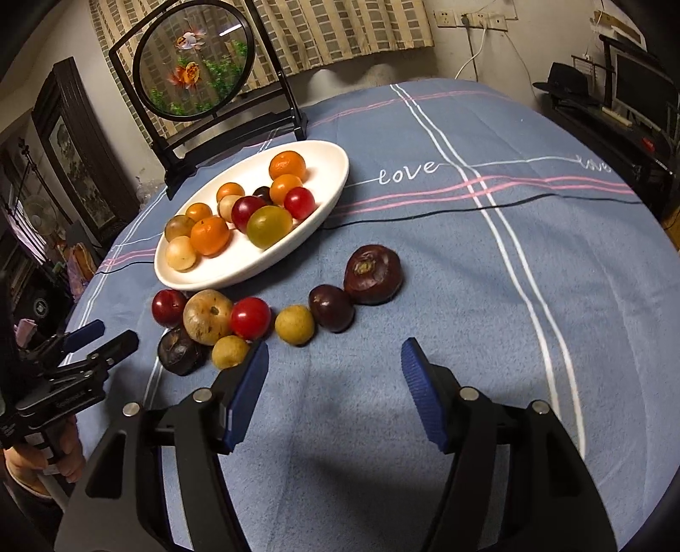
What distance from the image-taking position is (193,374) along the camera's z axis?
177 millimetres

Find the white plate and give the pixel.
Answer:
[332, 191]

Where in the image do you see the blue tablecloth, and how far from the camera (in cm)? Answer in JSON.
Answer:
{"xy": [425, 297], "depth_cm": 16.1}

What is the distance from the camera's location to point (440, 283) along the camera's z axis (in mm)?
164

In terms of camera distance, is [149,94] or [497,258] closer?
[497,258]

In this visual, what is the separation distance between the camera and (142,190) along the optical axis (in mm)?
1217

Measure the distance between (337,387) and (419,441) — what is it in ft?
0.19

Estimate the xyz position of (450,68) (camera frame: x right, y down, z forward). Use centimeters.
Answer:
(47.7, -87.9, 75.6)

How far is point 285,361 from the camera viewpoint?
0.535 ft

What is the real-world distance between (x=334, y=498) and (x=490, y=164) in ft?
0.99

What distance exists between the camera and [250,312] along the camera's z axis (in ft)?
0.56

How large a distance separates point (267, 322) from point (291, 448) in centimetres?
8.7

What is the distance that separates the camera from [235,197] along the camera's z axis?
10.28 inches

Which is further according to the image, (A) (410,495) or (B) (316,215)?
(B) (316,215)

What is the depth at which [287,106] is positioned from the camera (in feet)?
3.21

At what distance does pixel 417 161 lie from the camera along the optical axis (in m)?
0.26

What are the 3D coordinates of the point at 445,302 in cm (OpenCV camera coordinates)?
(6.8, 1.6, 15.4)

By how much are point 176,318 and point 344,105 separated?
21.09 inches

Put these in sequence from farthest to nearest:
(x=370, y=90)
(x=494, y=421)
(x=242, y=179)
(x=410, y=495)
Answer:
1. (x=370, y=90)
2. (x=242, y=179)
3. (x=410, y=495)
4. (x=494, y=421)
